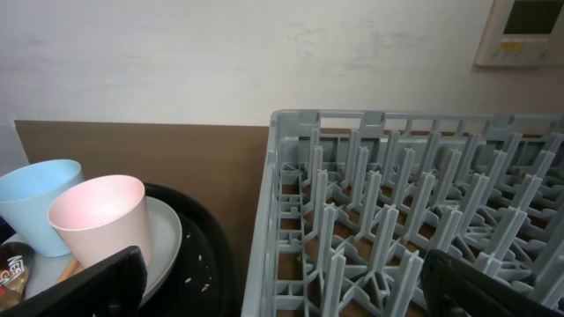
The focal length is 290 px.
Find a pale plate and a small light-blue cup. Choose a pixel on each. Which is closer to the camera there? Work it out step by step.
Pale plate: at (165, 225), depth: about 33.7 cm
Small light-blue cup: at (32, 185), depth: about 30.2 cm
Comparison: 30.2 < 33.7
Answer: small light-blue cup
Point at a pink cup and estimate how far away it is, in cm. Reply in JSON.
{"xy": [97, 216], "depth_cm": 28.2}
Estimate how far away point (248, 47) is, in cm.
55.9
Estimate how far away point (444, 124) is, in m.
0.446
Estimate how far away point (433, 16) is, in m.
0.518
